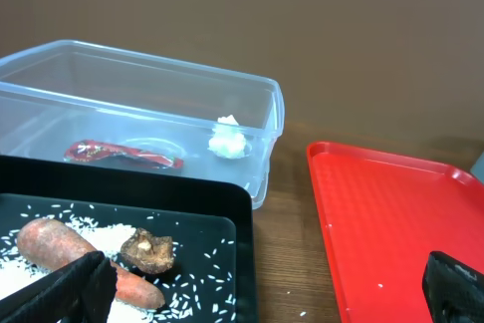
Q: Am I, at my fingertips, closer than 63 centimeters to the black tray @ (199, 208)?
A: yes
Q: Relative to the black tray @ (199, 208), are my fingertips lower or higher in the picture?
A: lower
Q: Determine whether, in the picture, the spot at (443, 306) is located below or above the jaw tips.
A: below
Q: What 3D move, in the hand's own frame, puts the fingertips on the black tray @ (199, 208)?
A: left by 7.5 centimeters / down by 13.5 centimeters / forward by 21.6 centimeters
